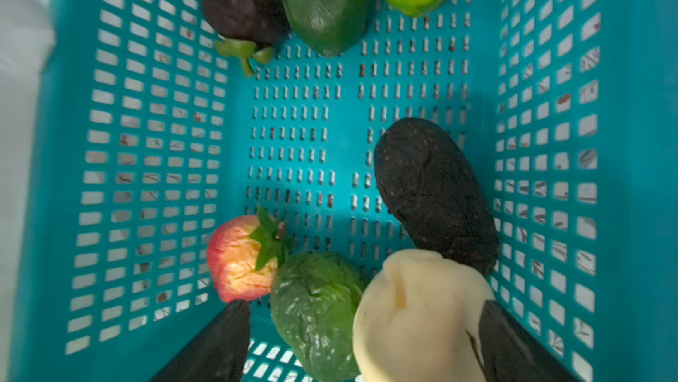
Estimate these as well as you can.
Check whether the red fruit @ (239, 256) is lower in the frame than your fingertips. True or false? False.
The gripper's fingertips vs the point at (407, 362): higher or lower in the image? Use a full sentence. The gripper's fingertips are higher in the image.
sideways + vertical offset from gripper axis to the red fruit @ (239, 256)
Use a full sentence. The in-plane displacement from the gripper axis to the red fruit @ (239, 256) amounts to 7.7 centimeters left and 4.1 centimeters down.
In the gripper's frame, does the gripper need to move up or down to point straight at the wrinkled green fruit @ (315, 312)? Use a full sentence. In the tool frame, the vertical direction toward the wrinkled green fruit @ (315, 312) is down.
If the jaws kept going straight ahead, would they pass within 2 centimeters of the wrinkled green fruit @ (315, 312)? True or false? False
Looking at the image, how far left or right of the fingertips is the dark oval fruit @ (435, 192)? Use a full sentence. The lateral shift required before the jaws line up with the dark oval fruit @ (435, 192) is 3.5 centimeters right.
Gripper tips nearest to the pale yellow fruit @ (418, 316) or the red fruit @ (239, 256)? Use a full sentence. Out of the pale yellow fruit @ (418, 316) and the red fruit @ (239, 256), the TCP is closer to the pale yellow fruit.
